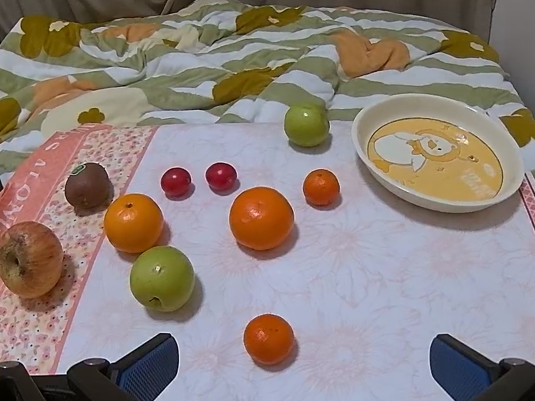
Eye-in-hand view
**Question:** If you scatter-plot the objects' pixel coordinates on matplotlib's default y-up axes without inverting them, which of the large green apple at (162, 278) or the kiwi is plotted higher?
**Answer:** the large green apple

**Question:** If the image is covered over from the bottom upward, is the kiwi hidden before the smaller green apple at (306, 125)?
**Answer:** yes

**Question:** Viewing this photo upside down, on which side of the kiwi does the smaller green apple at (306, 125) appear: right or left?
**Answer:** left

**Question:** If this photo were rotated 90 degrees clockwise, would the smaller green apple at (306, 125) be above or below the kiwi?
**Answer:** below

